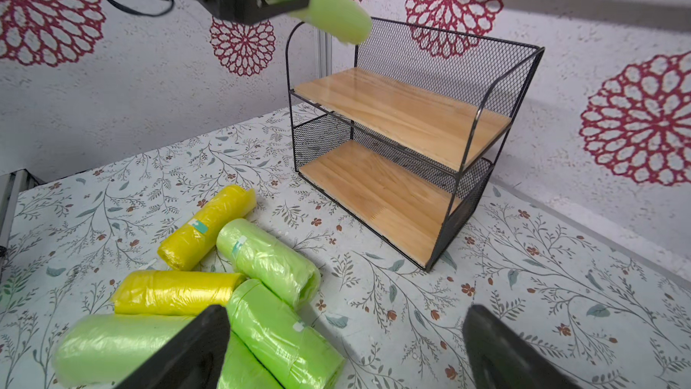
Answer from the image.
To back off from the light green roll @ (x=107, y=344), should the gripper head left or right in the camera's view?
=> Right
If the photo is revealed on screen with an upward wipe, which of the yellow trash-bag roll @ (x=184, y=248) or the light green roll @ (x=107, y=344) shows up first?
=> The light green roll
